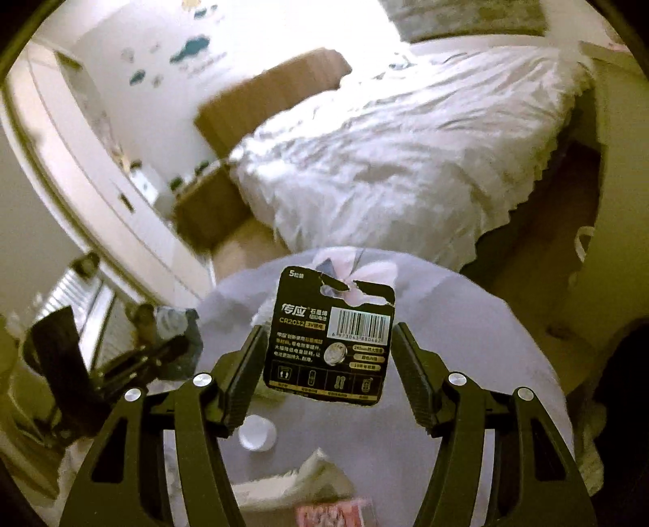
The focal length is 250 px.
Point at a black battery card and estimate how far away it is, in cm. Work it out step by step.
Pixel: (308, 356)
Opposite edges: (270, 326), (390, 347)
Apparent size = √((390 − 270)² + (347 − 326)²) = 122 px
True size ≈ 5.9 cm
Distance from the camera = focal length × true size / apparent size = 250 × 5.9 / 122 = 12.1 cm
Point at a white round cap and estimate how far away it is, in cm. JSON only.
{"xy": [257, 433], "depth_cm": 19.5}
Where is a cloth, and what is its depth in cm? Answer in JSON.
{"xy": [466, 324], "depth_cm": 17.7}
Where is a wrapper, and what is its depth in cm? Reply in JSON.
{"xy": [178, 324], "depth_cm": 21.0}
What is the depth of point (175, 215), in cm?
170.0
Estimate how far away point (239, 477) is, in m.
0.180
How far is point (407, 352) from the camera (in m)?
0.098
